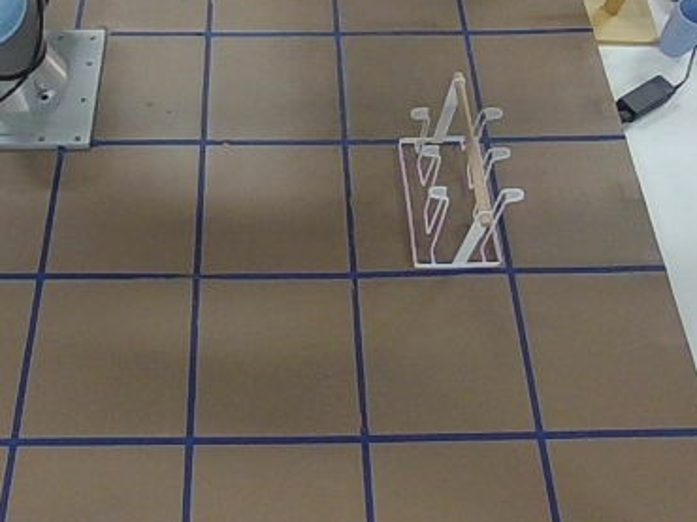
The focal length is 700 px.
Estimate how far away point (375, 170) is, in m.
1.148
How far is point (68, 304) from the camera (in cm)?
104.2
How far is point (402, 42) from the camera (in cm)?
128.5
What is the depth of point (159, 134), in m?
1.187
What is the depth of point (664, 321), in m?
1.019
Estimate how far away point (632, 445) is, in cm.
93.3
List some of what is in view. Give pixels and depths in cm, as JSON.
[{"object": "wooden mug tree stand", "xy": [622, 10], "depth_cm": 140.0}, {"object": "white wire cup rack", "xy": [454, 204], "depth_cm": 111.1}, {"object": "black power adapter", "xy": [648, 95], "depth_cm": 129.1}, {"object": "blue cup on desk", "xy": [694, 16], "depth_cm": 130.7}]
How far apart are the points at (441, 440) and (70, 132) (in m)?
0.753
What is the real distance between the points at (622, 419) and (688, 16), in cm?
78.0
